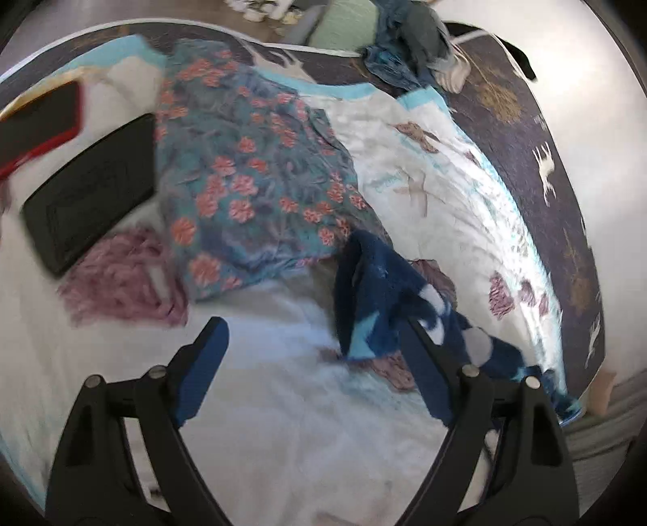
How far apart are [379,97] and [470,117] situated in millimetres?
478

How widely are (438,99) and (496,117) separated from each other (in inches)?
13.71

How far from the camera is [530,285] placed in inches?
24.61

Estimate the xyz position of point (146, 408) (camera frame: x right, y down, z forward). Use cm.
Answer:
(-4.8, 4.1, 4.8)

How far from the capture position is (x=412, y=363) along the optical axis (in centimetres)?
8.9

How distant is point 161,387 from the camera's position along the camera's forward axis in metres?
0.059

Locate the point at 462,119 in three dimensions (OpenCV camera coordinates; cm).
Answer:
(51.9, -51.2, 66.7)

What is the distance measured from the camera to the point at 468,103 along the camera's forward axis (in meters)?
0.655

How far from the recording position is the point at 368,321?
16.3 centimetres

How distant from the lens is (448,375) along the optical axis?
6.7 centimetres

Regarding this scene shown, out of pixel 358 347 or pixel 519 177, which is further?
pixel 519 177

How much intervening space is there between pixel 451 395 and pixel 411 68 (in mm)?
782

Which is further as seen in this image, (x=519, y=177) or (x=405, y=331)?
(x=519, y=177)

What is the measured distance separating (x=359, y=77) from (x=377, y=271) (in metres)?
0.595

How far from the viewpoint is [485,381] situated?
0.061m

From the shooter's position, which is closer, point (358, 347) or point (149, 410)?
point (149, 410)

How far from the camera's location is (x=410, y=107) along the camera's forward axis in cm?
55.1
